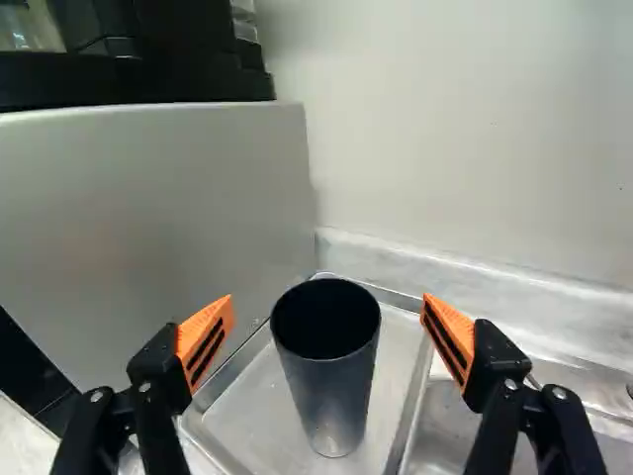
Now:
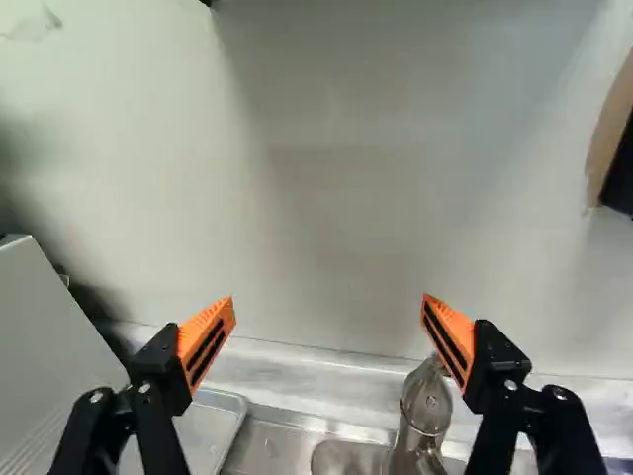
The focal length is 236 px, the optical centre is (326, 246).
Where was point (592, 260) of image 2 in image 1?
out of view
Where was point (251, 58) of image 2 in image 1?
out of view
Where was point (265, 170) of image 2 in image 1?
[580, 37]
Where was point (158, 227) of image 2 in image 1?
[405, 112]
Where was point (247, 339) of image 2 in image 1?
[442, 250]
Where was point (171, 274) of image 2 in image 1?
[390, 169]
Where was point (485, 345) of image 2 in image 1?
on the gripper
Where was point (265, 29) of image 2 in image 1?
out of view
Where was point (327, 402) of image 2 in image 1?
[526, 329]
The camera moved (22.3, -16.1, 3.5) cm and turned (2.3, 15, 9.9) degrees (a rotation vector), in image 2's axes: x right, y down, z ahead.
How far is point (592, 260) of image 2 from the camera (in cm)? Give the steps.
Match in image 1: out of view, so can't triangulate
Depth ~ 23.4 cm
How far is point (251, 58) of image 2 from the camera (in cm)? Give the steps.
Match in image 1: out of view, so can't triangulate
Depth ~ 21.0 cm
